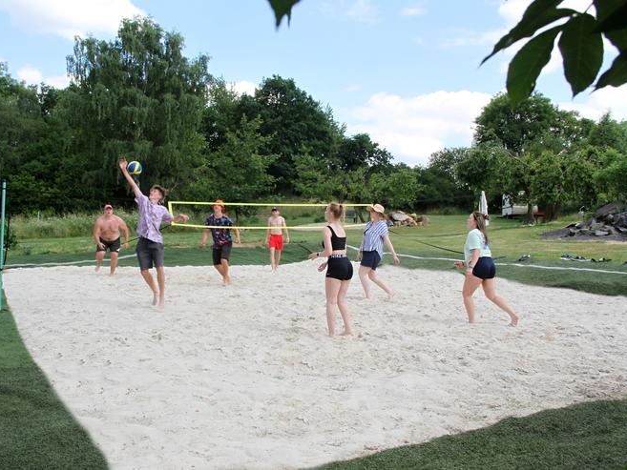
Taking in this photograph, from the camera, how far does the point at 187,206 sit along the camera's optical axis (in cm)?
2867

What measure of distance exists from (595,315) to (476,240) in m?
2.27

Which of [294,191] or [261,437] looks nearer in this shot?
[261,437]

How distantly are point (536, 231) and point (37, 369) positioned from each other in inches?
752

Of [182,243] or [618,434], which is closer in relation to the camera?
[618,434]

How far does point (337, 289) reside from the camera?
236 inches

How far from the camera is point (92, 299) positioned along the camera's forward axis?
27.0 ft

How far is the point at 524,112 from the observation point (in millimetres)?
45602

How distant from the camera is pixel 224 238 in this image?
9676 mm

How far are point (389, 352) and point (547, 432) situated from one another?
2.23 m

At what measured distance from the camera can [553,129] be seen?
151 ft

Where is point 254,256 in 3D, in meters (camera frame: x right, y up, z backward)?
(-1.51, -0.56, -14.10)

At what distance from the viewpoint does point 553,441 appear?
10.8 feet

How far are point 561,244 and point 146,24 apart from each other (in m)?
27.0

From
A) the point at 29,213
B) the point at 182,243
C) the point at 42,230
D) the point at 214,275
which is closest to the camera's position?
the point at 214,275

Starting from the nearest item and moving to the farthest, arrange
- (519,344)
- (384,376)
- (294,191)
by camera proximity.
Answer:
(384,376)
(519,344)
(294,191)

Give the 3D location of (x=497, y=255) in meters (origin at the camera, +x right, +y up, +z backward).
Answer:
(4.54, -0.49, -13.77)

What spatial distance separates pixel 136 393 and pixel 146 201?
3853mm

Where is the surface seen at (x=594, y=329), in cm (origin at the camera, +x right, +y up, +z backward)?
(328, -110, -654)

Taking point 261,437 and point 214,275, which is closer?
point 261,437

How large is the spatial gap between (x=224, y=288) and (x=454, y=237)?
12.0 m

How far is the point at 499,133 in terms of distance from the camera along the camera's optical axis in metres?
46.3

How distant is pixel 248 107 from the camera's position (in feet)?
157
